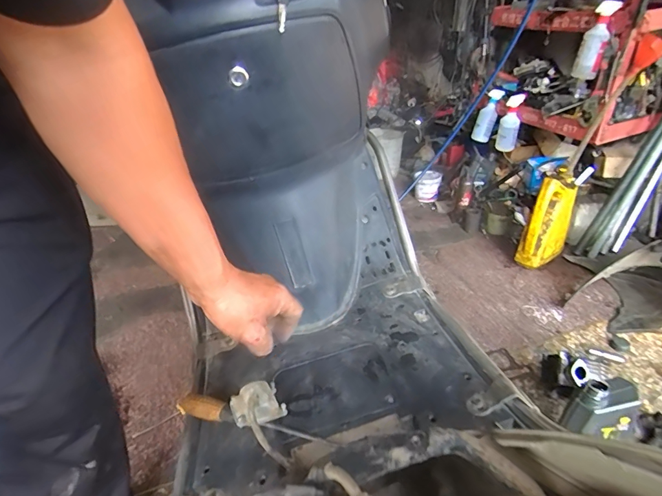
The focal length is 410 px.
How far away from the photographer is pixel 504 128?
1.64m

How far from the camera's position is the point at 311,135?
0.62 m

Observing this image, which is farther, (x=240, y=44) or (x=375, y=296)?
(x=375, y=296)

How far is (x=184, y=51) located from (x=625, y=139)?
141.4 cm

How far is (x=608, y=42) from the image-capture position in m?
1.17

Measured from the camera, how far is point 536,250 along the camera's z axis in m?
1.29

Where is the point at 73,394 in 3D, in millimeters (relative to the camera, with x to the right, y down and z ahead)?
(-258, 147, 429)

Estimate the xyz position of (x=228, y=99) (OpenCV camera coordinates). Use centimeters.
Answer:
(-12.8, -18.7, 52.8)

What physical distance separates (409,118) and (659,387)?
1.55 m

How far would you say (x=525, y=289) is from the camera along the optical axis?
126.6 cm

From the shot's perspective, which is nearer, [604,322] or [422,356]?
[422,356]

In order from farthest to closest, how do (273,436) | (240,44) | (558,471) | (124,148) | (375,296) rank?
(375,296), (273,436), (240,44), (558,471), (124,148)

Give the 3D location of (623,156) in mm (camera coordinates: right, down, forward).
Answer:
(1037, -324, 1417)

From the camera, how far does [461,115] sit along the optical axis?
5.887ft

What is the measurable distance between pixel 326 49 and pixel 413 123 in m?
1.63

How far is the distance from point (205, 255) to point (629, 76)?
1.37 metres

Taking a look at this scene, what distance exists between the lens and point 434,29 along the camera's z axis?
2339 mm

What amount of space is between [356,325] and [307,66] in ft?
1.37

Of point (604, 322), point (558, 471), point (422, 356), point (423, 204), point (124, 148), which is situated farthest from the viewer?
point (423, 204)

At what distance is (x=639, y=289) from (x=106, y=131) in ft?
4.81

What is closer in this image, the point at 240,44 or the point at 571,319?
the point at 240,44

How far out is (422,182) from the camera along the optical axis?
1.79 meters

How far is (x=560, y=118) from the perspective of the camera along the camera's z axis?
138.3 cm
